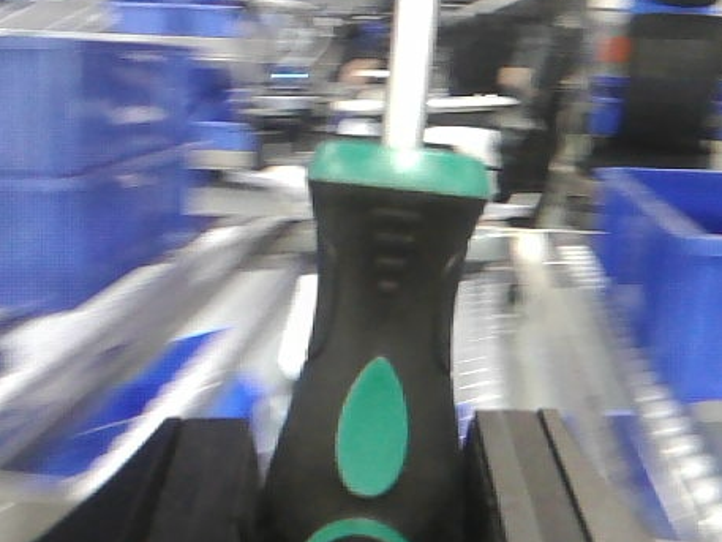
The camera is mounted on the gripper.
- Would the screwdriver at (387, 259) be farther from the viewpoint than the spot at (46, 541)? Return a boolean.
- true
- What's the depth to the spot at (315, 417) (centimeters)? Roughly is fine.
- approx. 10 centimeters
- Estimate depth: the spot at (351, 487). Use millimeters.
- approx. 100 millimeters
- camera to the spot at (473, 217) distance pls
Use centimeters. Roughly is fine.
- approx. 11 centimeters
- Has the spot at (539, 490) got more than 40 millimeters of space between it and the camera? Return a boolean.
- true
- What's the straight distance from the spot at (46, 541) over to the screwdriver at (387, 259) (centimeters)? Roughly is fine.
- approx. 5 centimeters
